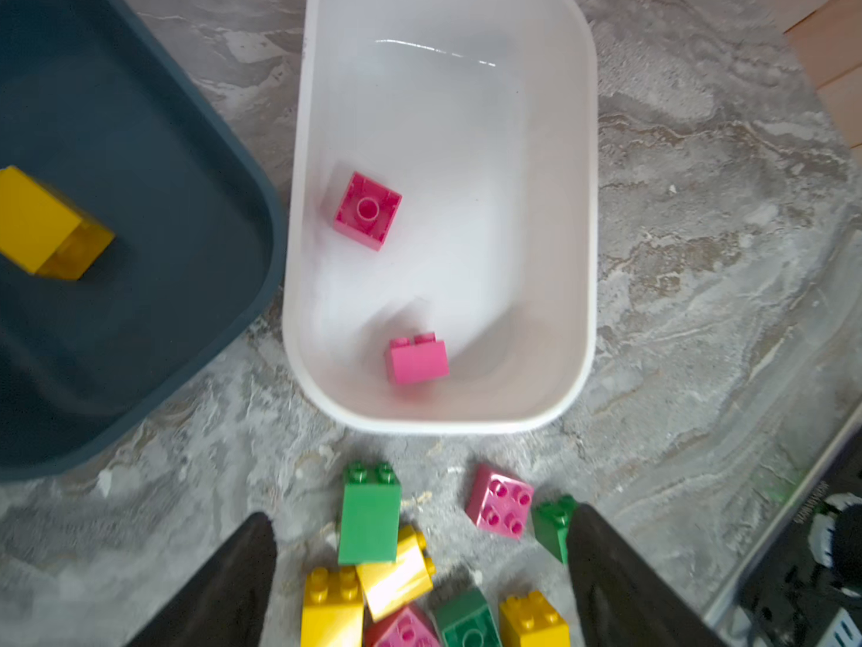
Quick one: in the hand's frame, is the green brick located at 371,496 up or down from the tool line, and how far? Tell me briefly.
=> It's 9.5 cm down in the gripper's frame.
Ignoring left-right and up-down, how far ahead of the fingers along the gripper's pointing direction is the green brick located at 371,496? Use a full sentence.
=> The gripper's remaining advance to be level with the green brick located at 371,496 is 8.7 cm.
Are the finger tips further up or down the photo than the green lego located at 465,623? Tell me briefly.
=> The finger tips are further up in the photo.
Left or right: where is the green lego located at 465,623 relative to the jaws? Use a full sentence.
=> In this image, the green lego located at 465,623 sits on the gripper's right.
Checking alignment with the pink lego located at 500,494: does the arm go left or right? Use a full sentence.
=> In the photo, the pink lego located at 500,494 is found to the right of the gripper.
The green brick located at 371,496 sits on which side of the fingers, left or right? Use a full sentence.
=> To line up with the green brick located at 371,496, the gripper must shift left.
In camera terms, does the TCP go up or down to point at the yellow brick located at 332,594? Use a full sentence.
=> In my own camera frame, to point at the yellow brick located at 332,594 I have to go down.
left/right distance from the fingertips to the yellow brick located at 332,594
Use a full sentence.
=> To line the gripper up with the yellow brick located at 332,594, it needs to move 4.6 cm left.
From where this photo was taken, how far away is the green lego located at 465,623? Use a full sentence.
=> Looking through the camera, the green lego located at 465,623 is about 23.1 cm away.
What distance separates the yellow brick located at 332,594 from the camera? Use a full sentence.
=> The yellow brick located at 332,594 has a depth from the camera of 21.6 cm.
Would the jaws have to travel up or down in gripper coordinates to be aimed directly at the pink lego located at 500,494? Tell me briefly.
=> Shift down.
